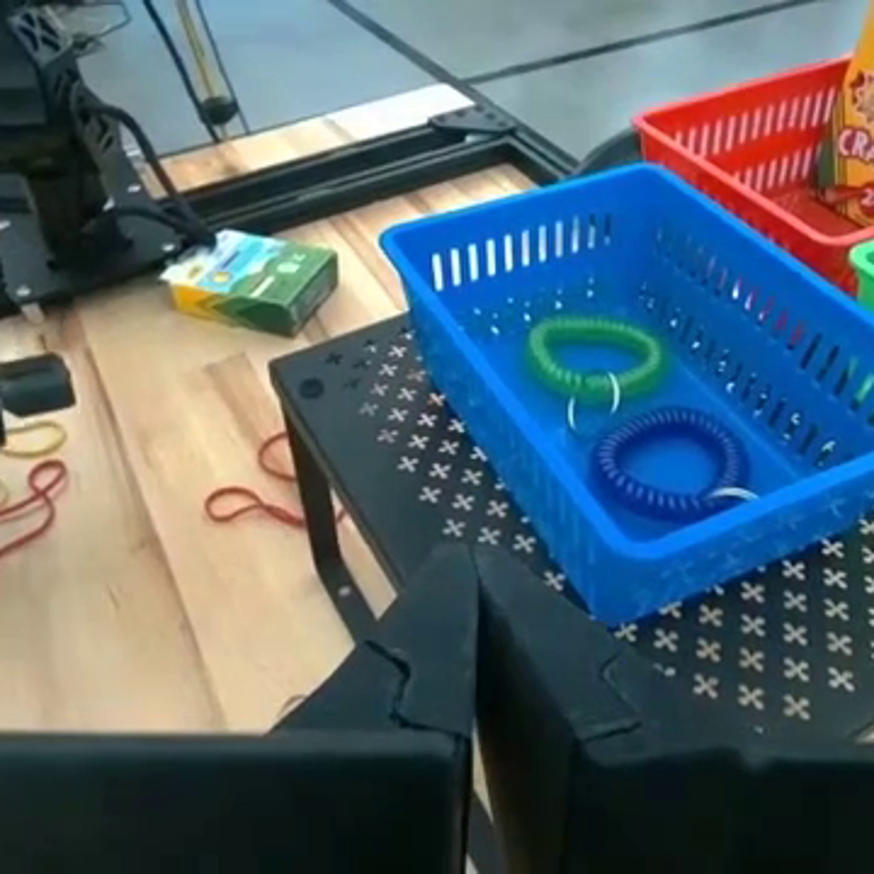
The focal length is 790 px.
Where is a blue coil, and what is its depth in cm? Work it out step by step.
Position in the image: (673, 423)
Endpoints: (593, 464), (748, 464)
Size in the image = 748 − 593 = 155 px
Real size ≈ 5.1 cm
Distance = focal length × real size / size in the image = 790 × 5.1 / 155 = 26.0 cm
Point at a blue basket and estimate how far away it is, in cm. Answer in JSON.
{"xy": [615, 243], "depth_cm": 30.1}
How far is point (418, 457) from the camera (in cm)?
27.3
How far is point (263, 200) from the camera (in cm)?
66.9
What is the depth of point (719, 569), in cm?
21.0
